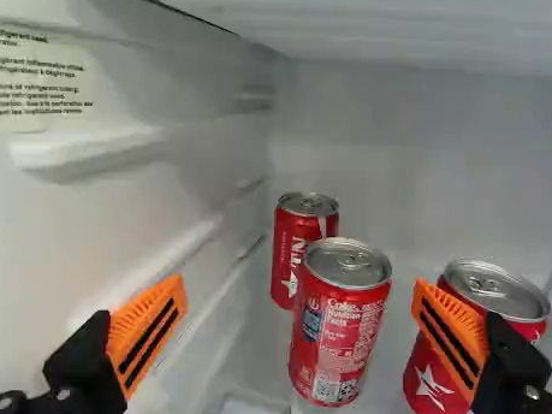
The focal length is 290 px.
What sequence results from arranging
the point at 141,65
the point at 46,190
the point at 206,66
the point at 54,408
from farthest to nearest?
the point at 206,66 > the point at 141,65 > the point at 46,190 > the point at 54,408

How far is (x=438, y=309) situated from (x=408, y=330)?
300 mm

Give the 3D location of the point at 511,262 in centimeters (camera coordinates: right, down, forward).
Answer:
(29.4, 7.0, 32.7)

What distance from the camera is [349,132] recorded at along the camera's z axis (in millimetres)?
343

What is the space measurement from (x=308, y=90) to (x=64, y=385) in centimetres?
33.2

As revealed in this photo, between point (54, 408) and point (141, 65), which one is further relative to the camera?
point (141, 65)

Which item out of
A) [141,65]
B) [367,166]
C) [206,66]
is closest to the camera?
[141,65]

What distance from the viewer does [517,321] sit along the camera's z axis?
13.1 cm

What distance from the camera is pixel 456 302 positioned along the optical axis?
139mm

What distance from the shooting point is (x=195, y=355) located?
263 mm

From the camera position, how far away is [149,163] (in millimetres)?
179

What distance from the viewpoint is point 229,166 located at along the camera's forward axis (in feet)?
0.910

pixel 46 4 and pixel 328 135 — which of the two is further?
pixel 328 135

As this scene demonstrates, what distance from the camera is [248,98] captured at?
0.952 feet

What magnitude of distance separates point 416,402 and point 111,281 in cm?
20.3

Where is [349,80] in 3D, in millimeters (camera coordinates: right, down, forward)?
(85, -144, 327)

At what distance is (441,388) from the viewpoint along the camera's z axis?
0.159m

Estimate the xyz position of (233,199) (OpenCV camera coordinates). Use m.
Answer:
(-0.041, -0.007, 0.298)

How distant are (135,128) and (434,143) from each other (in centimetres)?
30.2

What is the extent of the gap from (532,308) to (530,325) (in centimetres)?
1.2

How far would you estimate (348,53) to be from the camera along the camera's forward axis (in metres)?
0.239

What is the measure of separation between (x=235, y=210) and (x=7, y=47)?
0.212m

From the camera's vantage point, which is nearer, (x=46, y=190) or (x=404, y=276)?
(x=46, y=190)
